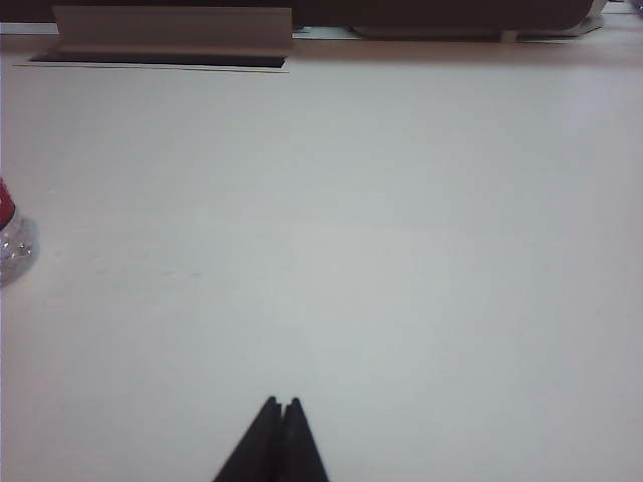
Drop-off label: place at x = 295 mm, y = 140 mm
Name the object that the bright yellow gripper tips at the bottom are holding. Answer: The gripper tips are black, not yellow, and they aren't holding anything.
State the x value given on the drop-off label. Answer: The x value on the drop-off label is 295 mm.
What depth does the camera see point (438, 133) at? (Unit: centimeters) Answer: 45.4
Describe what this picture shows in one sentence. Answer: A mostly empty pale surface is seen from above, with dark gripper tips at the bottom, a partly visible clear and red object at the left edge, and dark objects along the top.
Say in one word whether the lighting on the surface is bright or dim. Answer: Dim
